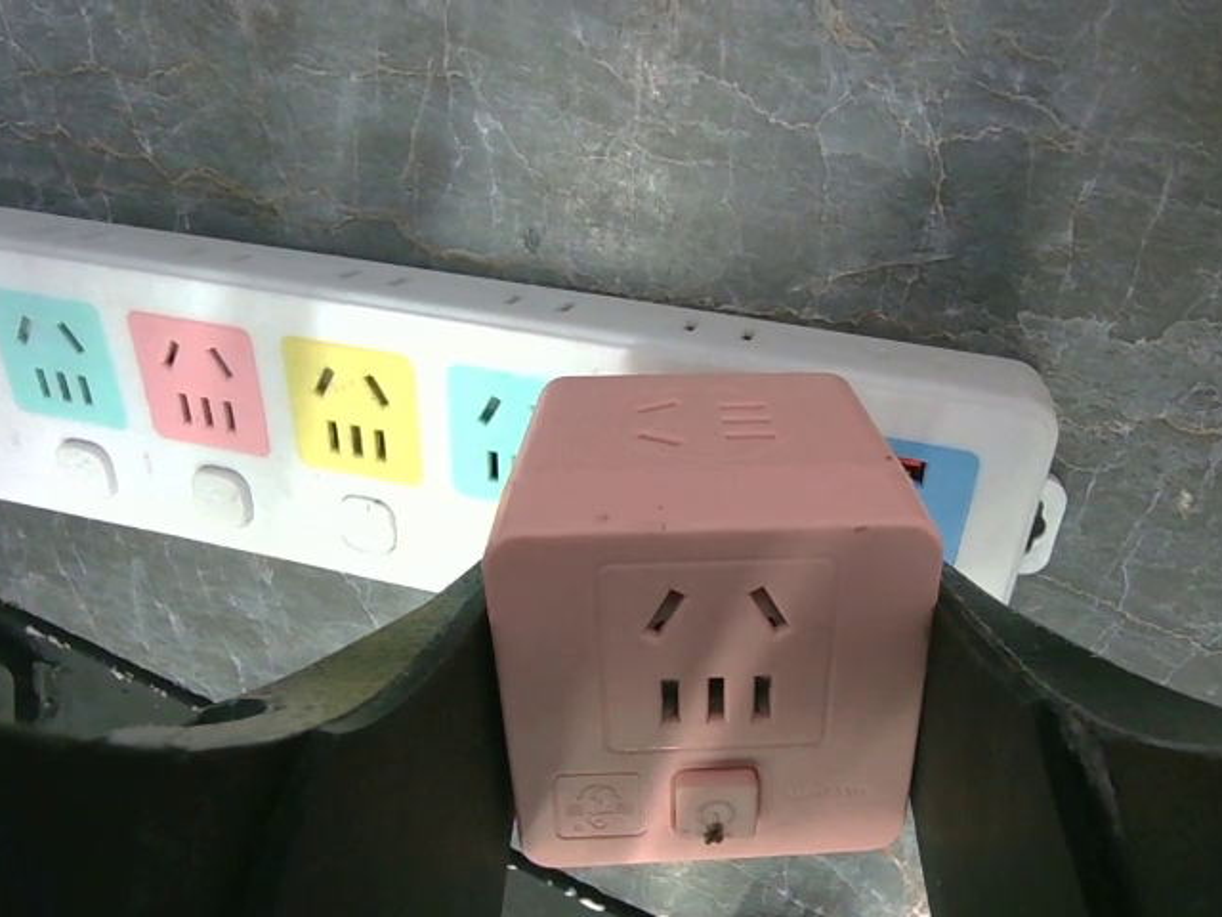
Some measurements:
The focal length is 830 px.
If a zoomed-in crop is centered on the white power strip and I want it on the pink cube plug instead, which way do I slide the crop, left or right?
Right.
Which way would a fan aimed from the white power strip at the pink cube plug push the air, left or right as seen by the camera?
Right.
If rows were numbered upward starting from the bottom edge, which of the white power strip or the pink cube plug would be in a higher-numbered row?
The white power strip.
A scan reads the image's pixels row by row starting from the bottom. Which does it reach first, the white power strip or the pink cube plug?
The pink cube plug.
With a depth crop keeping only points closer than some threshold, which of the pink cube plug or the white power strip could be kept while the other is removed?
The pink cube plug.
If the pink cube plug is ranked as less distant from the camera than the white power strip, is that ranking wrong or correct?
Correct.
